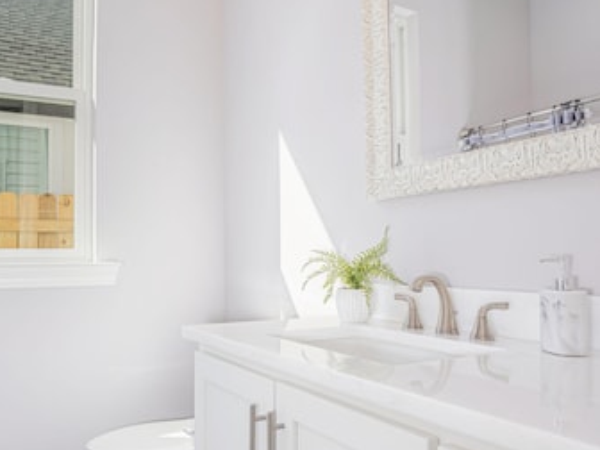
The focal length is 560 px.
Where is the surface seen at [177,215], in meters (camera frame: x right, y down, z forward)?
(-0.54, -0.04, 2.40)

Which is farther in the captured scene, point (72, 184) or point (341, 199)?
point (72, 184)

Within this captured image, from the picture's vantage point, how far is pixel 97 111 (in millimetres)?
2221

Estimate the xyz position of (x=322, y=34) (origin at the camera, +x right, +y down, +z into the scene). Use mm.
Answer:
(65, -640, 1952)

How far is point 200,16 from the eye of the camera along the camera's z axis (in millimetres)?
2517

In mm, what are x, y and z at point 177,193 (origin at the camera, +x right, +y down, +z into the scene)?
(-539, -135, 2403)

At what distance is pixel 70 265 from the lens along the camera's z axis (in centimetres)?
210

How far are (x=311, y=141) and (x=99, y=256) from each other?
967 mm

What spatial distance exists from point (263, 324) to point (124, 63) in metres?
1.39

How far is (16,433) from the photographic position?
1.99 meters

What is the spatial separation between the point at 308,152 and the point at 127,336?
1.06 meters

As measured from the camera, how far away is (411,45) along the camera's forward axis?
1623mm

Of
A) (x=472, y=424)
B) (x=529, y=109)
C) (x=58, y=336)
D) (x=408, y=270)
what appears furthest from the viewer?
(x=58, y=336)

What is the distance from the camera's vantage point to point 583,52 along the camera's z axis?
126 cm

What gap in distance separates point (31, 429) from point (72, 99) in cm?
133

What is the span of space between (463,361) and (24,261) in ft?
5.58

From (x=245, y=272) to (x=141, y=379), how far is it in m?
0.63

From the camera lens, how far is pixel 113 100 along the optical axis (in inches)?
89.1

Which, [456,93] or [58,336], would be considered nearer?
[456,93]

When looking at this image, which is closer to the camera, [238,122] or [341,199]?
[341,199]

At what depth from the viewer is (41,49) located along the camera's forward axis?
2.20 meters

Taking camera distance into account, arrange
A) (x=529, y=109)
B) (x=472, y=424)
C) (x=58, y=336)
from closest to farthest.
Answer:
(x=472, y=424) → (x=529, y=109) → (x=58, y=336)

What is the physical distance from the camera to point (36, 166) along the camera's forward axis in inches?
84.2
